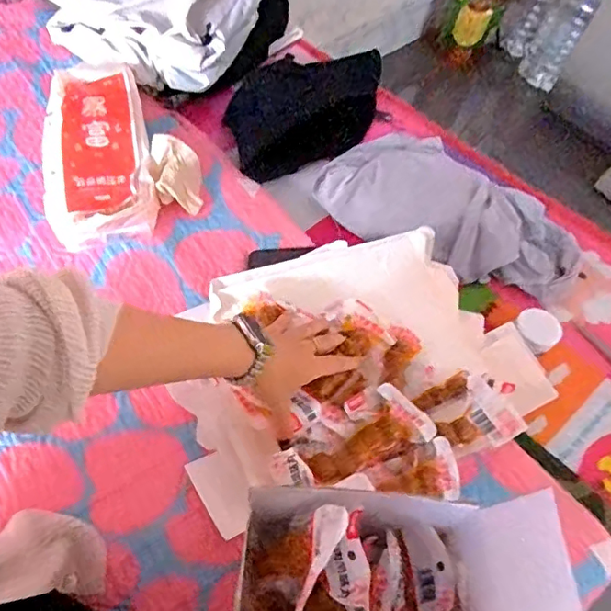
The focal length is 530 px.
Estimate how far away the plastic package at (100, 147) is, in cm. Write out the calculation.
Opposite edges: (75, 67), (105, 238)
Actual span: about 24.4 cm
Span in pixels = sqrt((105 - 75)^2 + (238 - 67)^2) = 174 px
Depth = focal length * actual span / span in pixels = 530 * 24.4 / 174 = 74.3 cm
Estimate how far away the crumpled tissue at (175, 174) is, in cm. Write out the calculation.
Opposite edges: (154, 134), (196, 215)
Actual span: about 12.6 cm
Span in pixels = sqrt((196 - 154)^2 + (215 - 134)^2) = 91 px
Depth = focal length * actual span / span in pixels = 530 * 12.6 / 91 = 73.4 cm
